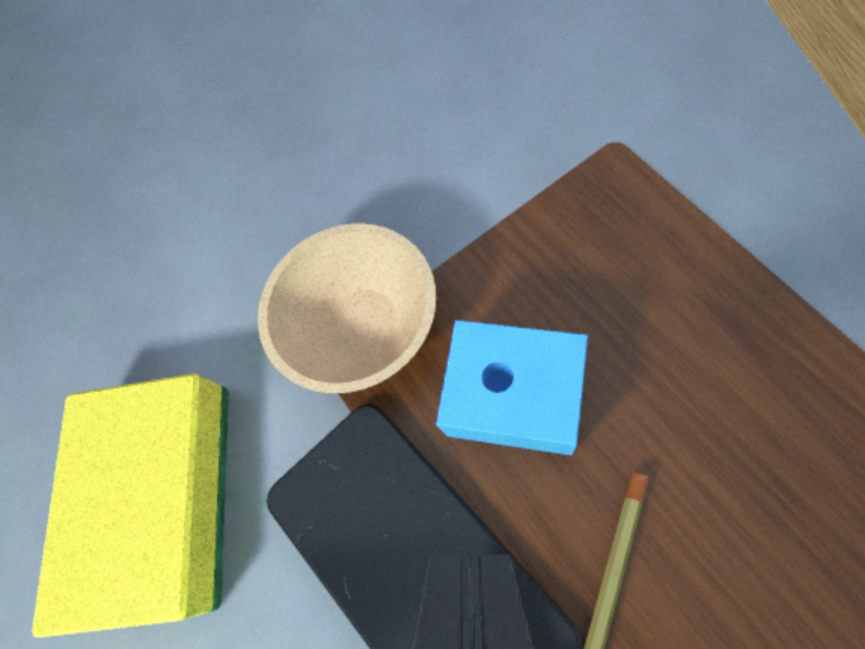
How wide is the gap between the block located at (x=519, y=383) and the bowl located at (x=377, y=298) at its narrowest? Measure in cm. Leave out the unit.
1.1

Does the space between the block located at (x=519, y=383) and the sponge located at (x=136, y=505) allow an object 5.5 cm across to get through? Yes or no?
Yes

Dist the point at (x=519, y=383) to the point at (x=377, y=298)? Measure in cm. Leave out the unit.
10.0

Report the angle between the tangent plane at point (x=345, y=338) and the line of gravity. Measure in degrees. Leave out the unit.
90

